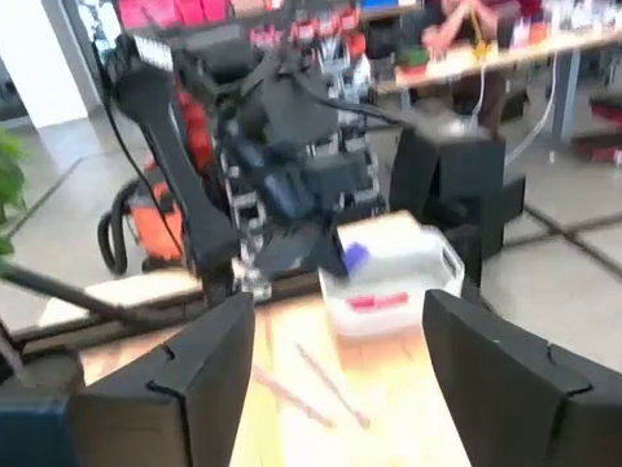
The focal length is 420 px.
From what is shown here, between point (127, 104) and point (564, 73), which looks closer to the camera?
point (127, 104)

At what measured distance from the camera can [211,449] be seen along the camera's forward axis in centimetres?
7.1

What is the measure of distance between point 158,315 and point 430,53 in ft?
7.882

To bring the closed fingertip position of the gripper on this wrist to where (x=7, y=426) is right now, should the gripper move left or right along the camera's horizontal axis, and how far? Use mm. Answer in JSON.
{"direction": "left", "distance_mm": 32}

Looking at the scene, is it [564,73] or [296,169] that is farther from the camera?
[564,73]

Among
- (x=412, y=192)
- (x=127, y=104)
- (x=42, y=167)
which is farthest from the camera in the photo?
(x=42, y=167)

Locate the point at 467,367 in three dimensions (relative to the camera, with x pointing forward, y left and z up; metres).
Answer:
(0.084, -0.031, -0.027)

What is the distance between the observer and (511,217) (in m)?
1.924

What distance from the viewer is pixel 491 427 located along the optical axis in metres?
0.076

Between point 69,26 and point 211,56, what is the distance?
17.681 ft

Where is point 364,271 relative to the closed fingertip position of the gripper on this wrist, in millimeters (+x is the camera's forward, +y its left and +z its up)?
(585, -81, -44)

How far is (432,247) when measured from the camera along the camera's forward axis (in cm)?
65.9

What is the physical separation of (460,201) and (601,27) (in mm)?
1597

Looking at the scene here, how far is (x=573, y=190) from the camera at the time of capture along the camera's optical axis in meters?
2.504

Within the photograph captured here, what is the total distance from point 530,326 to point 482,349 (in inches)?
71.60

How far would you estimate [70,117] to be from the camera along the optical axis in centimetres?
480.3

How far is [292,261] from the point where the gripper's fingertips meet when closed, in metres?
0.247

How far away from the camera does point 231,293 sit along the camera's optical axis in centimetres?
68.2

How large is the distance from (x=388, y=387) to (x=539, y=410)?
0.494 meters

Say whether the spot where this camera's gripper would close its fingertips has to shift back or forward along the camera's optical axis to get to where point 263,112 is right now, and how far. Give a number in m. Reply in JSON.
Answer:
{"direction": "forward", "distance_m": 0.208}

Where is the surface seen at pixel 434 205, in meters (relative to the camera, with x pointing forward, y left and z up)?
(1.876, -0.547, 0.124)

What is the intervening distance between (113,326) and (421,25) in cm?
278.3

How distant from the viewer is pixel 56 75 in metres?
4.560

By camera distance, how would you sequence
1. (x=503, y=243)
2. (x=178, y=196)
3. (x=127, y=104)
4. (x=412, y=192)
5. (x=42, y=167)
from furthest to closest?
(x=42, y=167) → (x=503, y=243) → (x=412, y=192) → (x=178, y=196) → (x=127, y=104)

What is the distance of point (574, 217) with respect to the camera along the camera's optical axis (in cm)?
226.5

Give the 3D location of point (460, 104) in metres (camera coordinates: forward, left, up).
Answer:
(2.802, -0.990, 0.855)

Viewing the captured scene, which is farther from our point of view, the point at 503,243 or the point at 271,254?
the point at 503,243
